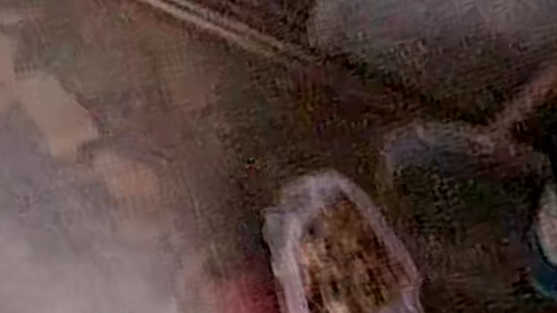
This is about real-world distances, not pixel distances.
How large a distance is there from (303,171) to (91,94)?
0.406 metres

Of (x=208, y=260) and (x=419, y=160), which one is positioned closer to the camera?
(x=419, y=160)

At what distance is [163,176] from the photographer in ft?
4.548

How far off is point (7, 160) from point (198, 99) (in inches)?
13.92

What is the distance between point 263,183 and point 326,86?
0.188 meters

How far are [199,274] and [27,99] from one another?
1.445 ft

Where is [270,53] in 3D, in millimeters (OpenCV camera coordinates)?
(-15, -176, 1392)

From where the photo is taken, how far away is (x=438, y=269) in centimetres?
119.9

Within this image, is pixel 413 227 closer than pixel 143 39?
Yes

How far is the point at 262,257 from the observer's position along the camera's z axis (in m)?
1.317

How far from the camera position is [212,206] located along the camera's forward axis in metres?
1.360

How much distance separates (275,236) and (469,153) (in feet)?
1.126

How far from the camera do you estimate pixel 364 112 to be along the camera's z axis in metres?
1.253

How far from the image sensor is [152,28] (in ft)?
4.721

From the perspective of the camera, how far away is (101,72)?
1423 mm

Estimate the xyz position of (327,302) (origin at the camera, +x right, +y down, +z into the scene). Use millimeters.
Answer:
(77, 234, 1311)

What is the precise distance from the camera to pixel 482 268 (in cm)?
113.8

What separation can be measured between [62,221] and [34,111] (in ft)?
0.674

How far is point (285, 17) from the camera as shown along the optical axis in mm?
1387

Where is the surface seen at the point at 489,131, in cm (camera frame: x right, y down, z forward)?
(26.7, -3.1, 108.0)

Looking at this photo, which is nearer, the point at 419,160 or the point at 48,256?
the point at 419,160
